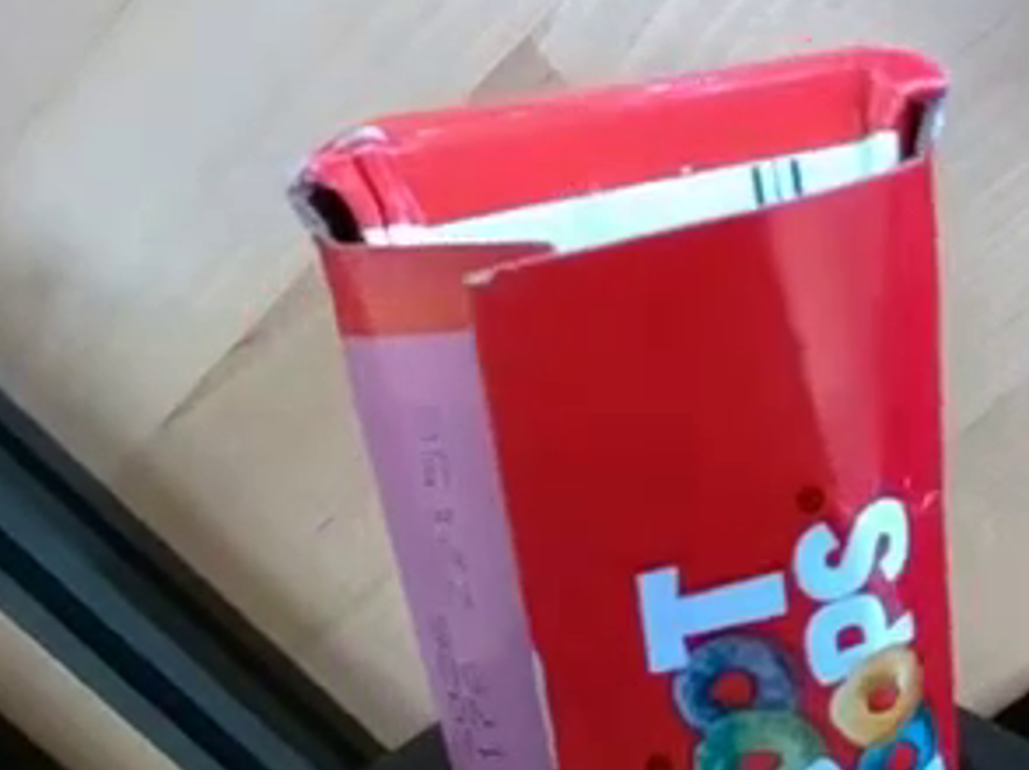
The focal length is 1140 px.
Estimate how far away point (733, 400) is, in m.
0.065
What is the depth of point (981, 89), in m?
0.173
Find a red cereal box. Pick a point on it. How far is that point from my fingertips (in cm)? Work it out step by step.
Where the fingertips would meet: pixel (703, 741), depth ≈ 11.0 cm
Red cereal box: pixel (631, 264), depth ≈ 6.2 cm
Forward = object depth - fingertip depth = 6.2 - 11.0 = -4.8 cm
Right of the fingertips ≈ -0.8 cm
Down from the fingertips ≈ -3.4 cm
Distance = √(forward² + right² + down²) = √((-4.8)² + (-0.8)² + (-3.4)²) = 5.9 cm
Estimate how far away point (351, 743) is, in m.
0.214
